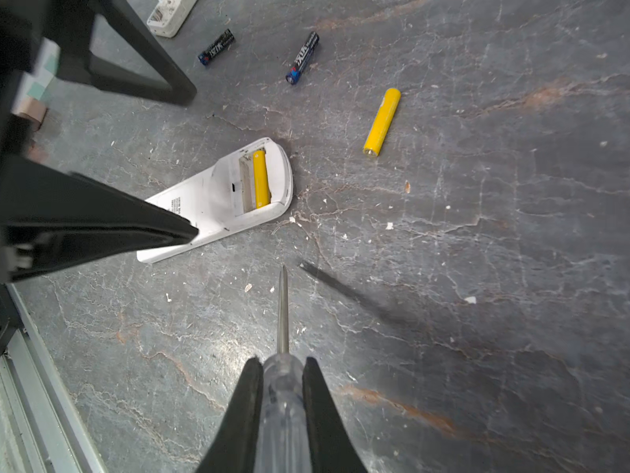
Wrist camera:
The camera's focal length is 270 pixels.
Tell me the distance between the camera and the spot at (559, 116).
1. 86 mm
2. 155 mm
2. 155 mm
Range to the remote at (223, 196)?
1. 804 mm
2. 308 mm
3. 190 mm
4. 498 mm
3. 190 mm
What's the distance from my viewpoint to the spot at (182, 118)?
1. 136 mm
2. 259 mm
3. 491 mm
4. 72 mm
2. 259 mm
